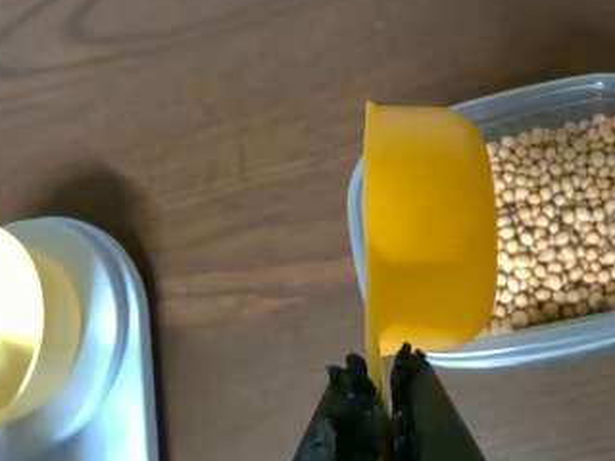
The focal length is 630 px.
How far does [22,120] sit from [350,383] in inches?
18.07

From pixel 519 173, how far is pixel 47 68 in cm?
37.0

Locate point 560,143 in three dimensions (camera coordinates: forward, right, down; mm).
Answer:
(291, 123, -42)

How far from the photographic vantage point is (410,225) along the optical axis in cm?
10.0

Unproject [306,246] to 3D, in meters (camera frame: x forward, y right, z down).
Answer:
(0.382, 0.000, 0.010)

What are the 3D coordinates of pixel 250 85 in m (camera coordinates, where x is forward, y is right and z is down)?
(0.420, -0.037, -0.098)

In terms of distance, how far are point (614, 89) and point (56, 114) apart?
0.383m

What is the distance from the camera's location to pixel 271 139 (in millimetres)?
406

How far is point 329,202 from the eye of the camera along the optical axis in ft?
1.256

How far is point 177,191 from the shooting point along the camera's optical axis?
422 millimetres

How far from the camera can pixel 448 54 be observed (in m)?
0.376

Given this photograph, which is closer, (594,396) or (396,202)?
(396,202)

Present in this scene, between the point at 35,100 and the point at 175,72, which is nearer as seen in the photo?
the point at 175,72

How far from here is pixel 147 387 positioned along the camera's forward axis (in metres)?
0.379

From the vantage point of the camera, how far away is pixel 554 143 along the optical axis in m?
0.291

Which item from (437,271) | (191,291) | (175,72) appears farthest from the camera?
(175,72)

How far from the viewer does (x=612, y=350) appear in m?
0.311

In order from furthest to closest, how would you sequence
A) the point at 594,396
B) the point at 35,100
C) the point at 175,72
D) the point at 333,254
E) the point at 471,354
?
the point at 35,100, the point at 175,72, the point at 333,254, the point at 594,396, the point at 471,354

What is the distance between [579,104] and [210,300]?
0.243m

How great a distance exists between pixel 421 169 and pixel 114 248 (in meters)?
0.332

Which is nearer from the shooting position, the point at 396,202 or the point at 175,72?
the point at 396,202

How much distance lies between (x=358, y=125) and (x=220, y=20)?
0.137 metres

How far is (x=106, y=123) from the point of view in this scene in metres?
0.455
